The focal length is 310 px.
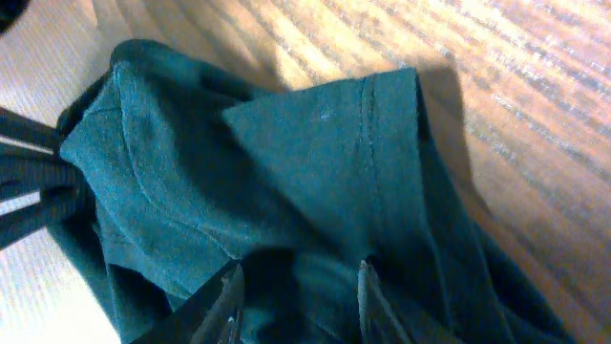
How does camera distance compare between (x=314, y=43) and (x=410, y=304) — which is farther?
(x=314, y=43)

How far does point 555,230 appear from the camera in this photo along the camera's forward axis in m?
0.077

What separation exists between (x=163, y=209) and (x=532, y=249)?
112 mm

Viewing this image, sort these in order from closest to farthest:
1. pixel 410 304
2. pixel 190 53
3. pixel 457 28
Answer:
pixel 410 304
pixel 457 28
pixel 190 53

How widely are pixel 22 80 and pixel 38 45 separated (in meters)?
0.027

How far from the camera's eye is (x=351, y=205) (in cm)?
9.4

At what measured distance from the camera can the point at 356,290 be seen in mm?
95

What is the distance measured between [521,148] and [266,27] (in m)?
0.095

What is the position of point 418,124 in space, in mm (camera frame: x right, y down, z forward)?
(34, -13, 90)

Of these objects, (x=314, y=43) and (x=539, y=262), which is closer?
(x=539, y=262)

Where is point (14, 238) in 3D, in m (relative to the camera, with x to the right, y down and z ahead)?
(-0.114, 0.027, 0.122)

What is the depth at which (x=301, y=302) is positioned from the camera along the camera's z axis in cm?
10.1

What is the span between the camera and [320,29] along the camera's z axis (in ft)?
0.359

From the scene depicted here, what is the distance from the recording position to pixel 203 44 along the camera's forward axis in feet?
0.438

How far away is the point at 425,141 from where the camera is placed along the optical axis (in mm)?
89

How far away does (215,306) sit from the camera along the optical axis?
2.65 inches

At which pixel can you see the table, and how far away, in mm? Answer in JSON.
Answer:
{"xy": [535, 57], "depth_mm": 81}

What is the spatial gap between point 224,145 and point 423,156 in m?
0.067
